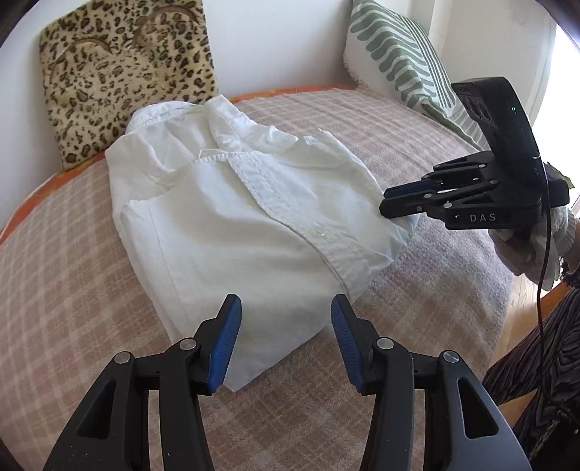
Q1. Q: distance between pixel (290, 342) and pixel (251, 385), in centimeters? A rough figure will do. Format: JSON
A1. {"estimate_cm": 4}

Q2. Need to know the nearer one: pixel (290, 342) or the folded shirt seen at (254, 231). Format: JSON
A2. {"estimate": "pixel (290, 342)"}

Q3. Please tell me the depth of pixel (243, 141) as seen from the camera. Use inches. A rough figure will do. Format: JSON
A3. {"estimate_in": 11}

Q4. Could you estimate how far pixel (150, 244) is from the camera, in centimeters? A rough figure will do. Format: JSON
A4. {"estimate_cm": 14}

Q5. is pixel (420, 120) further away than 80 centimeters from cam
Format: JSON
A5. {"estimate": false}

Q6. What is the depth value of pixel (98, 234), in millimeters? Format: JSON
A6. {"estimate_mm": 188}

